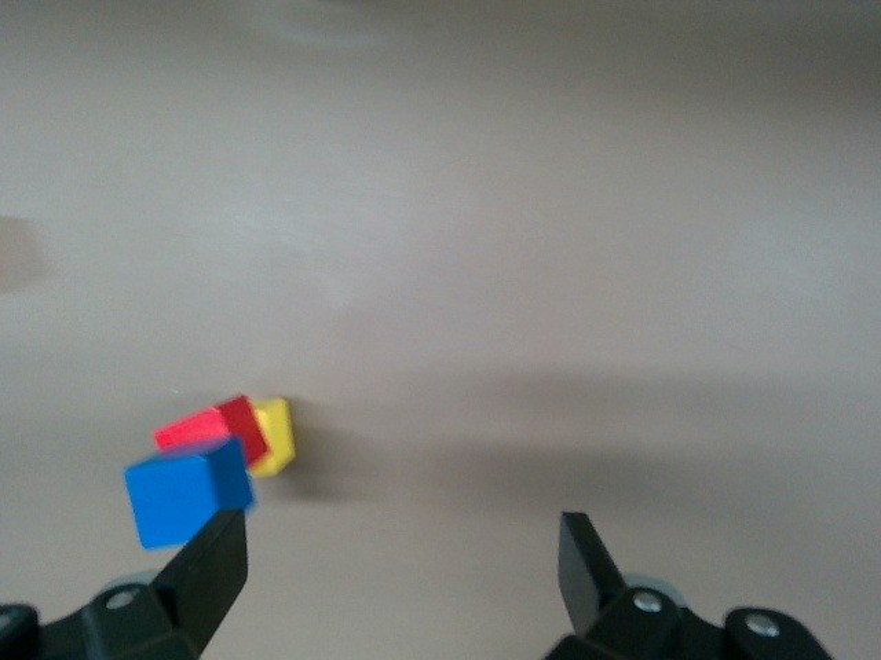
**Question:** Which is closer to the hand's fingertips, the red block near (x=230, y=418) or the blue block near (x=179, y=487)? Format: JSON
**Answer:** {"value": "blue block"}

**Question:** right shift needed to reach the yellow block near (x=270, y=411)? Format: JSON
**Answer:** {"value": false}

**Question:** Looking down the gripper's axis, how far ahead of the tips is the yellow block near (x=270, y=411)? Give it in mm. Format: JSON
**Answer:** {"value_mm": 262}

